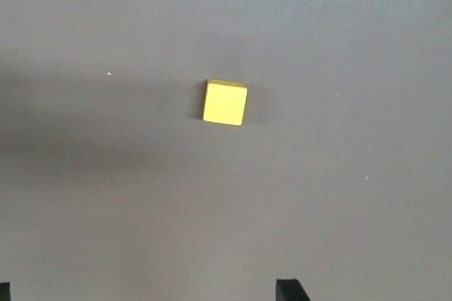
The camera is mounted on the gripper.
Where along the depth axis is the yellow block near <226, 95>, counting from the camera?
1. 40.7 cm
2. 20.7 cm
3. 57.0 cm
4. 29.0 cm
3. 57.0 cm
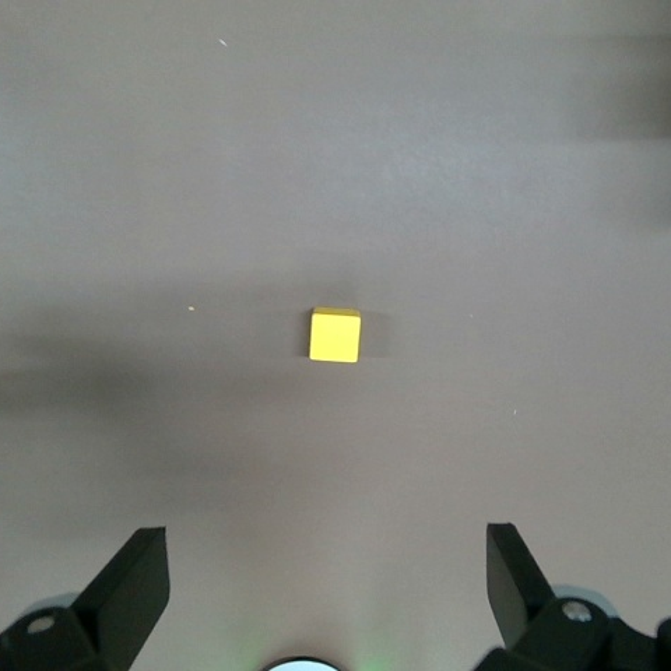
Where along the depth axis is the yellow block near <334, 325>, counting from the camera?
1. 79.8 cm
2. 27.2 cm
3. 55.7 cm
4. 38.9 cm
3. 55.7 cm
